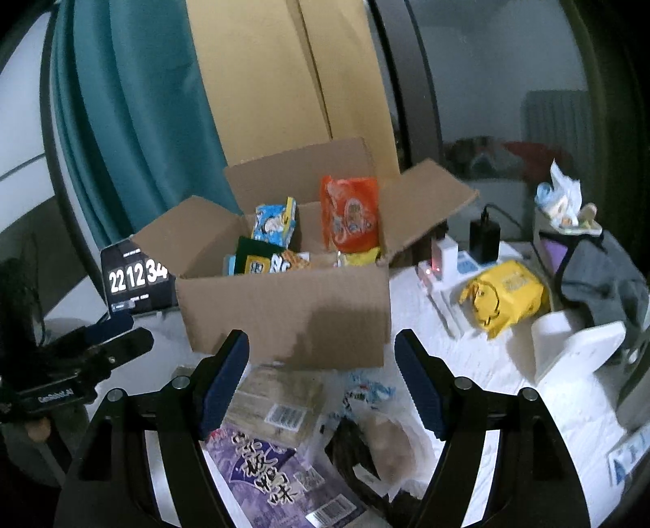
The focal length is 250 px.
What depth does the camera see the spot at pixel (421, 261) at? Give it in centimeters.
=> I'd estimate 42.9cm.
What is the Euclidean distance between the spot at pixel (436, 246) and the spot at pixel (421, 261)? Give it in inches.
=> The distance is about 4.1in.
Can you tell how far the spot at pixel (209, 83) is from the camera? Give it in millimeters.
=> Close to 317mm.
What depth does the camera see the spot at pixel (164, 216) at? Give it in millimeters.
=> About 370mm.
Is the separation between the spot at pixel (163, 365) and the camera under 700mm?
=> Yes.
